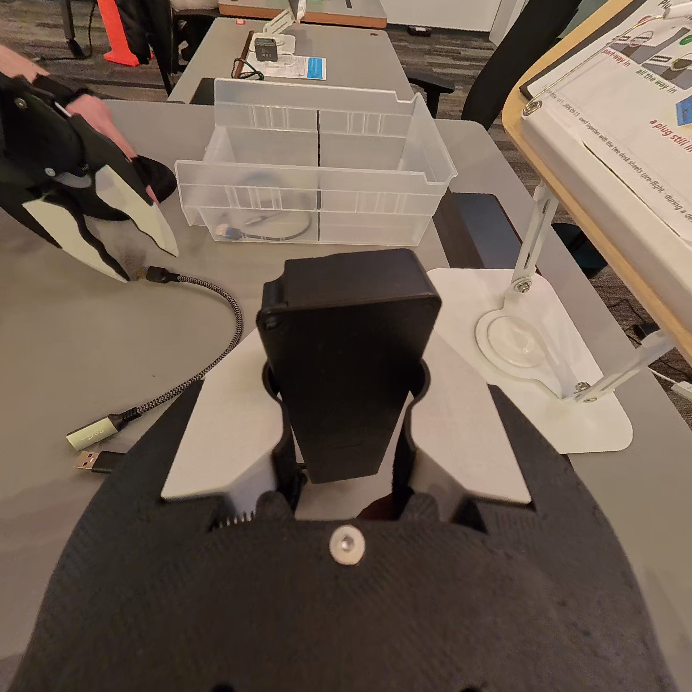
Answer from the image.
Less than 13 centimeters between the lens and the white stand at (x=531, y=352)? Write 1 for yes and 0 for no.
0
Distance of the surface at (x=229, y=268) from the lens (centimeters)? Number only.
34.7
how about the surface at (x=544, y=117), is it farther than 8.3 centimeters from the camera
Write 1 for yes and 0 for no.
1
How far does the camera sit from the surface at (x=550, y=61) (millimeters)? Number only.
234
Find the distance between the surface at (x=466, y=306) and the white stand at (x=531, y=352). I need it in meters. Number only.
0.082
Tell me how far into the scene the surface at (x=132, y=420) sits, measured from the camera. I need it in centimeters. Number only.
24.4
